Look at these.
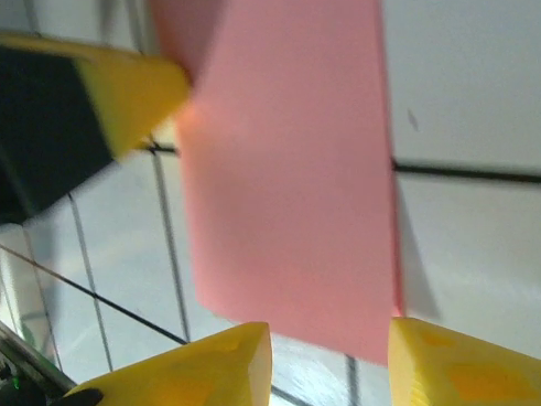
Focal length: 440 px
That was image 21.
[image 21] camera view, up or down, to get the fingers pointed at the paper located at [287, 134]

Up

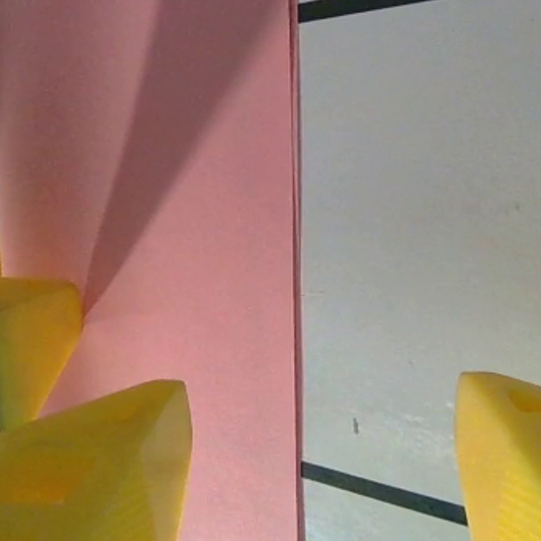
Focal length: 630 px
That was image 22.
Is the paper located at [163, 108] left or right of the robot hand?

Left

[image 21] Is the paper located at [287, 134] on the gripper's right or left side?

Left

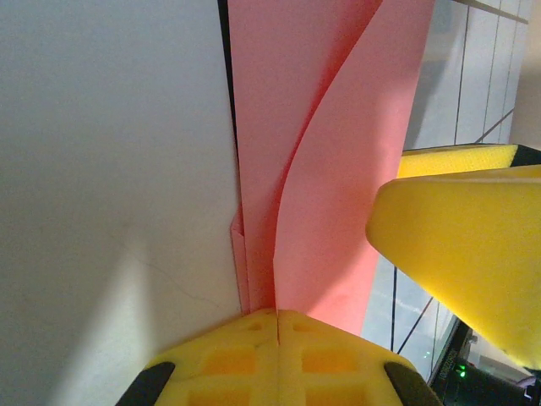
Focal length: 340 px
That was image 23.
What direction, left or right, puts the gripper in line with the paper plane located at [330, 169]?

Right

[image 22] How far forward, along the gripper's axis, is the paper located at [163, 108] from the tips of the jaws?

7.7 centimetres

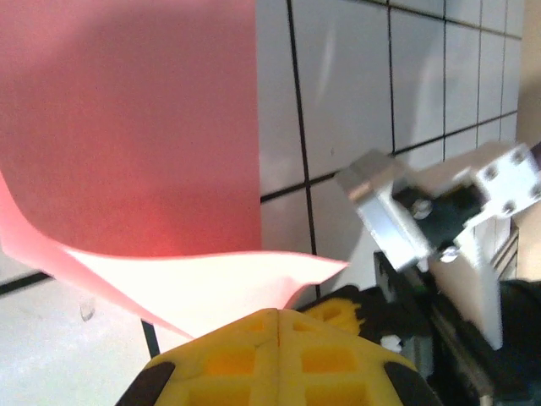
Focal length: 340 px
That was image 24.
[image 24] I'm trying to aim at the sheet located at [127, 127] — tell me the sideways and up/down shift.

Left by 5.1 centimetres, then up by 4.5 centimetres

